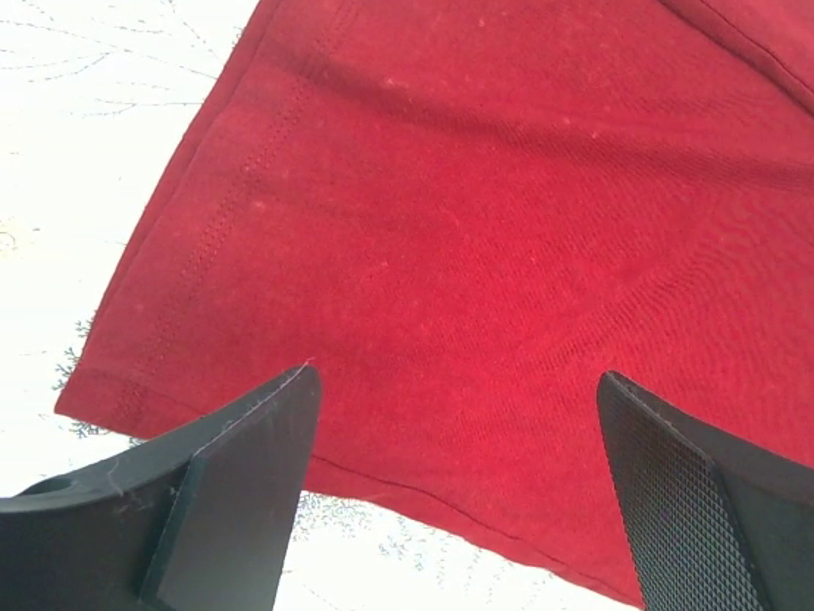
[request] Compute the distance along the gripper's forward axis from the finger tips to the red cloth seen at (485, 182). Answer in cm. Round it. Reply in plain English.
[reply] Along the tool axis, the red cloth seen at (485, 182) sits beyond the tool tip by 12 cm.
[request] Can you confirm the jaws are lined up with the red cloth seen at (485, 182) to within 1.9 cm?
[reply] no
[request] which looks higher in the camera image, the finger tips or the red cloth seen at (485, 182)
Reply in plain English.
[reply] The red cloth seen at (485, 182) is higher in the camera image.
